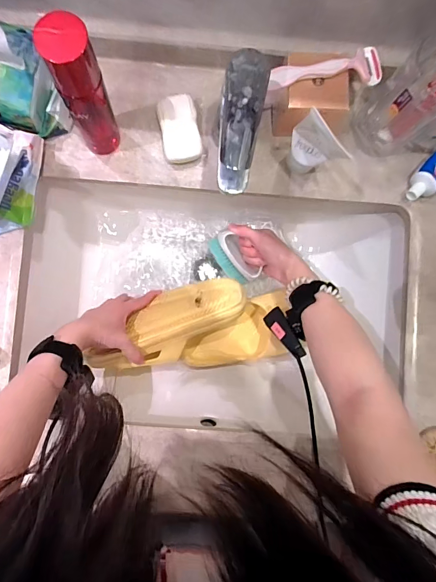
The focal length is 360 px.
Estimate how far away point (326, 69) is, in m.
0.396
